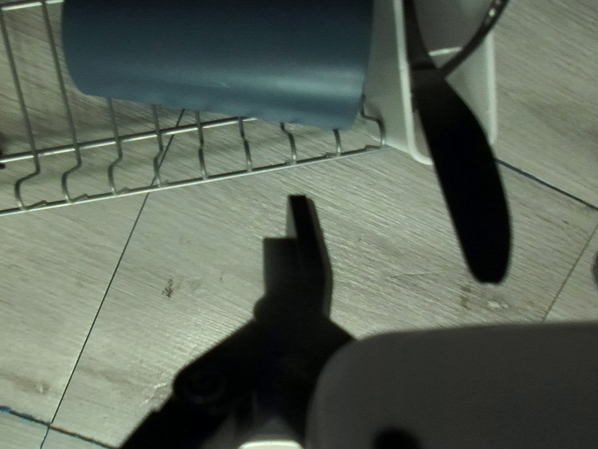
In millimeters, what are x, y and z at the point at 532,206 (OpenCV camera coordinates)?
(166, -13, 380)

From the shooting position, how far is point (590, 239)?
394 mm

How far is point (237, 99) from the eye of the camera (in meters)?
0.245

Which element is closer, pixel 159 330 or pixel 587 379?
pixel 587 379

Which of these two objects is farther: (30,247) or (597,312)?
(597,312)

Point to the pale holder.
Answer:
(477, 102)

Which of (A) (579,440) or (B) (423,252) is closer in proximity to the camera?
(A) (579,440)

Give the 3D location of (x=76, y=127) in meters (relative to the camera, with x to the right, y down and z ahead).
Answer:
(-0.145, -0.064, 0.317)

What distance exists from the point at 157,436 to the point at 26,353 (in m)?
0.310

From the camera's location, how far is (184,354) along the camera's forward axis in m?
0.365

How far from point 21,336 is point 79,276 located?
0.061 metres

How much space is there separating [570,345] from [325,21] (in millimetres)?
182

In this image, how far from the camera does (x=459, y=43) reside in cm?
24.0

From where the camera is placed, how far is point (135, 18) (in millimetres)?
230

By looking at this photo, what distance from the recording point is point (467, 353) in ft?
0.272

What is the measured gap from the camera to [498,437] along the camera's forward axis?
71 millimetres

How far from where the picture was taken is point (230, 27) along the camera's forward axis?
229 millimetres

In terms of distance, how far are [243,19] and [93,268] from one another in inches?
8.04
